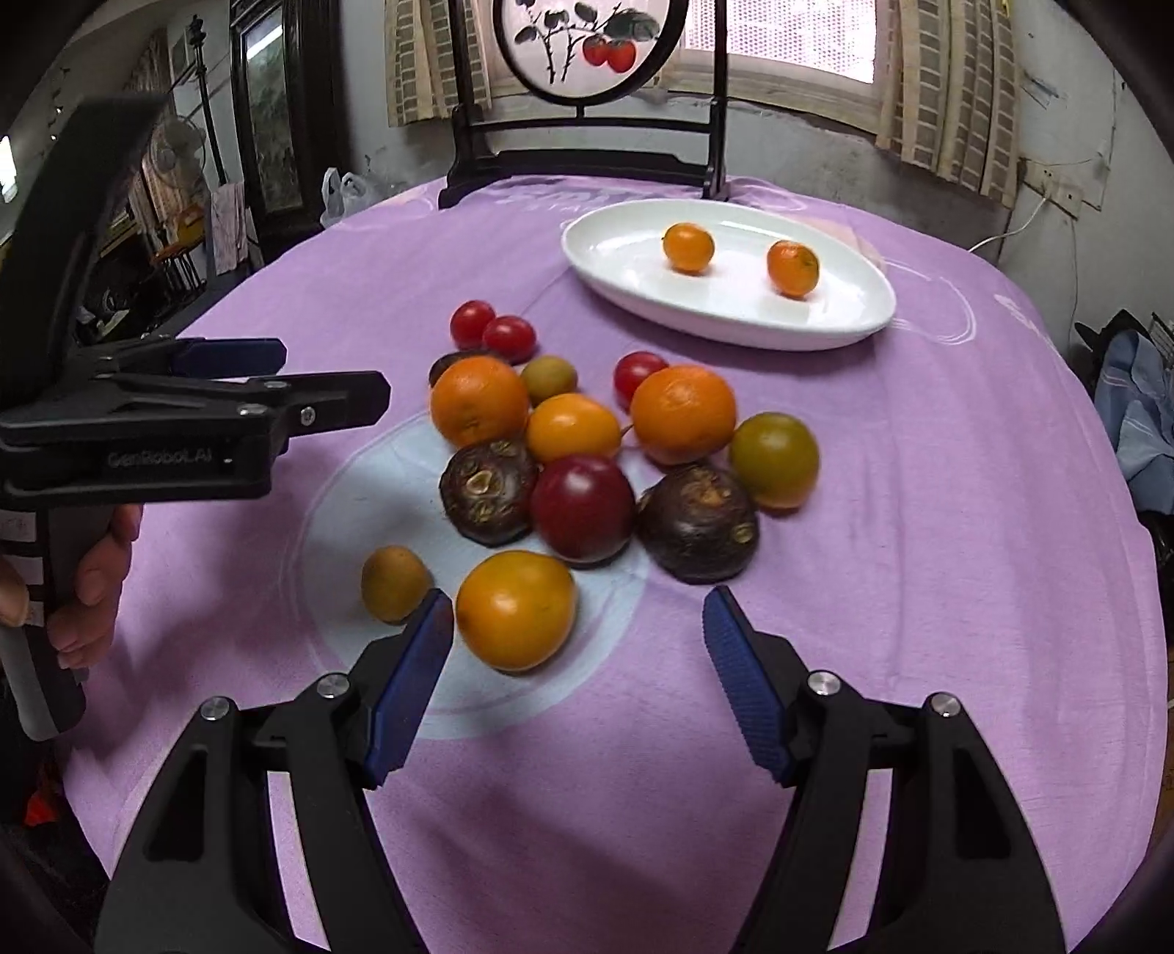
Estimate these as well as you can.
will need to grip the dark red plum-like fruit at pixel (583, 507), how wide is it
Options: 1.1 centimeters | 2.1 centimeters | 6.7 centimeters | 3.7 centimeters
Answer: 3.7 centimeters
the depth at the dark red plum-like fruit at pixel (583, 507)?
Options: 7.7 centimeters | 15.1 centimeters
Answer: 15.1 centimeters
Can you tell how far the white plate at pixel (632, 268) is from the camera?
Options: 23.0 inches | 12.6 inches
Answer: 12.6 inches
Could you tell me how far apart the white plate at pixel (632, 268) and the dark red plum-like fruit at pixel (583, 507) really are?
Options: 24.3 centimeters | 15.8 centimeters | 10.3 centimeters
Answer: 24.3 centimeters
